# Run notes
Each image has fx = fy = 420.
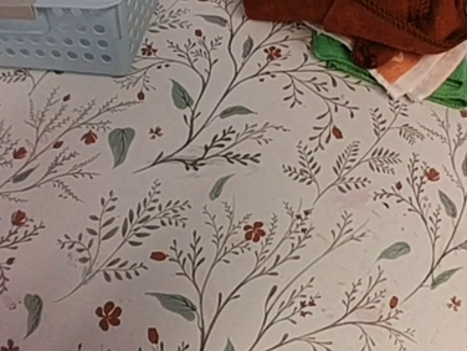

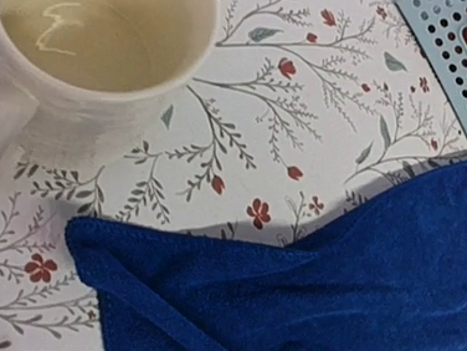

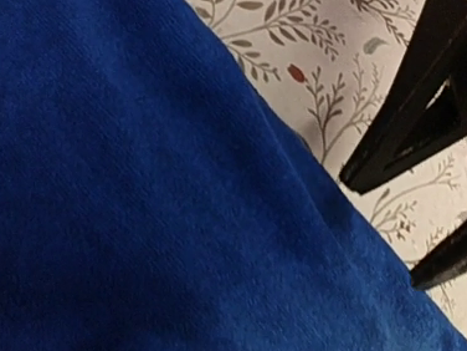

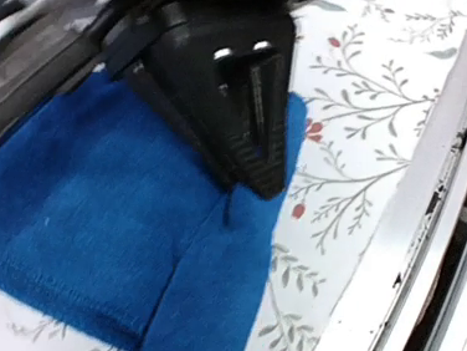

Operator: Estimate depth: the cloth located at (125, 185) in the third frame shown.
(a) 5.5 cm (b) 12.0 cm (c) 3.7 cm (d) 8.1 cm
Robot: b
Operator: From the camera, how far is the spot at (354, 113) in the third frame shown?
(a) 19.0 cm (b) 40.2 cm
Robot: a
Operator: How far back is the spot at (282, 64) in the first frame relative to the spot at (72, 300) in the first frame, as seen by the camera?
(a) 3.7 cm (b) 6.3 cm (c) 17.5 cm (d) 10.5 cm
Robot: d
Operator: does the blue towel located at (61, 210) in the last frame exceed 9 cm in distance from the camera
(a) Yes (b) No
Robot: a
